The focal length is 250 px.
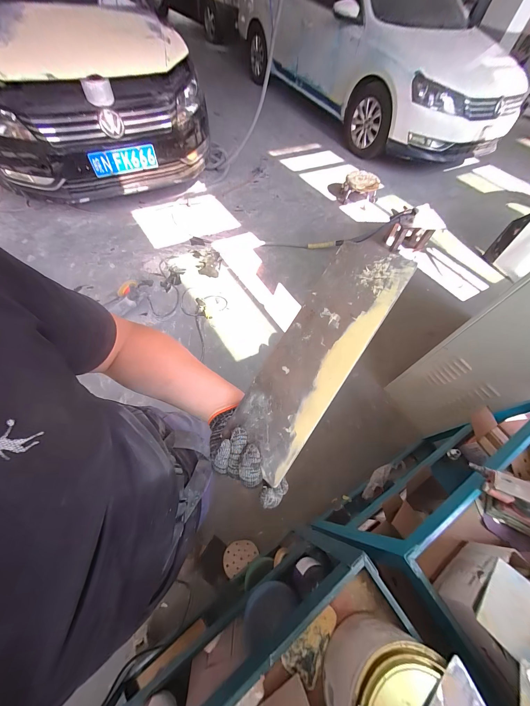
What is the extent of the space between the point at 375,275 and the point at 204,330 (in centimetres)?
125.9

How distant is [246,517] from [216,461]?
2.961ft

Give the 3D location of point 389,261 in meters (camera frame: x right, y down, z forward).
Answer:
(0.149, -0.109, 0.299)

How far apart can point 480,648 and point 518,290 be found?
829 mm

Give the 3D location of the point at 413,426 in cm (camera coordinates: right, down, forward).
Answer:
(68.6, 34.0, 115.6)

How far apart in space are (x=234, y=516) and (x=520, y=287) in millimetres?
1249

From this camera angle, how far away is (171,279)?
66.69 inches

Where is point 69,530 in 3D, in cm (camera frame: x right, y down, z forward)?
(-14.6, 13.2, 18.7)

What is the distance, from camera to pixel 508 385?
2.831 ft

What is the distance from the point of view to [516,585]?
0.363m

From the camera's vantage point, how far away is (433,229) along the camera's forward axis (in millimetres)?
1761

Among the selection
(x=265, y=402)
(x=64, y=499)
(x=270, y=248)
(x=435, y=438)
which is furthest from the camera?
(x=270, y=248)

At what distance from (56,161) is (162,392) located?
231.9cm

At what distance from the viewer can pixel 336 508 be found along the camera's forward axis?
3.065 feet

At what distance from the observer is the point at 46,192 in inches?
71.48

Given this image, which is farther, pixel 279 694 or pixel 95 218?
pixel 95 218

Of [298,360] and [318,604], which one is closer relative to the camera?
[298,360]

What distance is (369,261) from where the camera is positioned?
1.004 ft

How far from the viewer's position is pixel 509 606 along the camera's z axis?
1.155ft

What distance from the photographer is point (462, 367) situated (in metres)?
0.970

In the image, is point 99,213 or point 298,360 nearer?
point 298,360

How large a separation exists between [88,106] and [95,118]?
0.427ft

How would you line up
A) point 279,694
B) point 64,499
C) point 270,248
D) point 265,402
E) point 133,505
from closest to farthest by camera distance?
point 64,499
point 133,505
point 265,402
point 279,694
point 270,248
